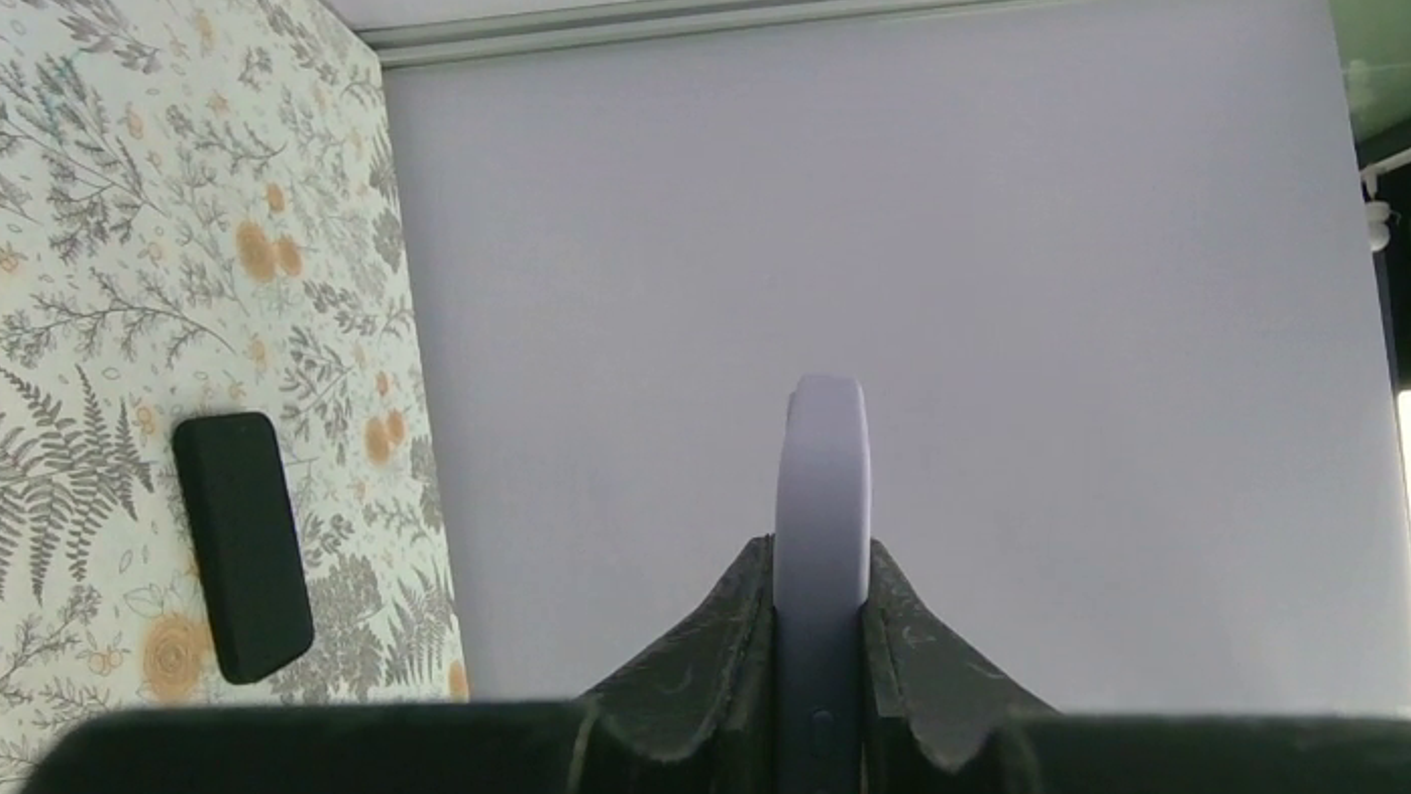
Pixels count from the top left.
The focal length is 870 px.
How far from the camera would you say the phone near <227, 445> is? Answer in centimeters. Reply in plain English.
From the viewpoint of this photo, the phone near <227, 445> is 48.5cm away.
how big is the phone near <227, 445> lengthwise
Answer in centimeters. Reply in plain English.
The span of the phone near <227, 445> along its longest direction is 14.9cm.
